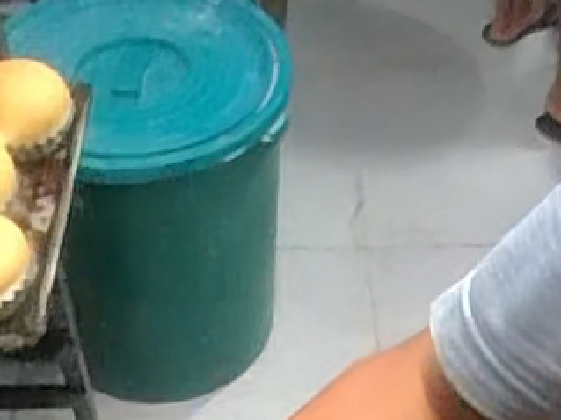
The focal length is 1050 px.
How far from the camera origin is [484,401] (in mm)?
361

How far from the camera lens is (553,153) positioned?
2.136m

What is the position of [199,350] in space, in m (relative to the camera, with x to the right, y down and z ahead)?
(-0.125, 0.218, 1.631)

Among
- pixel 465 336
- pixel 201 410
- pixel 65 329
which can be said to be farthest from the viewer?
pixel 201 410

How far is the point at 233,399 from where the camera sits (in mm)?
1732

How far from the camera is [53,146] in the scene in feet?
3.141

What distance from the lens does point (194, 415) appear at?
1.702m

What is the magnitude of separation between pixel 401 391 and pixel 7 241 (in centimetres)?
53.5

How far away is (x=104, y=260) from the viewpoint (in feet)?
4.645

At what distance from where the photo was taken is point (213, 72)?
1.472 m

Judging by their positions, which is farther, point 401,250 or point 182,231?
point 401,250

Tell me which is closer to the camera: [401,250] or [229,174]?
[229,174]

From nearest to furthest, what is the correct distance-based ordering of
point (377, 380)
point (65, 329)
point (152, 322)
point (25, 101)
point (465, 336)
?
point (465, 336) < point (377, 380) < point (25, 101) < point (65, 329) < point (152, 322)

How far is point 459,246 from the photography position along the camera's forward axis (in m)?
1.886

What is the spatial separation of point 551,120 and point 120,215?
119.2 centimetres

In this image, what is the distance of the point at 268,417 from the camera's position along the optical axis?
6.017 feet

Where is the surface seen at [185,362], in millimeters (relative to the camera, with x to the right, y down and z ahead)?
(-147, 238, 1637)

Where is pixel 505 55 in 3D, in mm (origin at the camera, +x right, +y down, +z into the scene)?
(515, -354, 2385)

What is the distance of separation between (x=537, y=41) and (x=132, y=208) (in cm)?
135.4

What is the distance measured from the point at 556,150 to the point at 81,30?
106.5 cm

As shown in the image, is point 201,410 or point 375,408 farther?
point 201,410

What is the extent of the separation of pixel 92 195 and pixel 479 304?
0.997 m

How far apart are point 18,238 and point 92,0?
0.790 metres
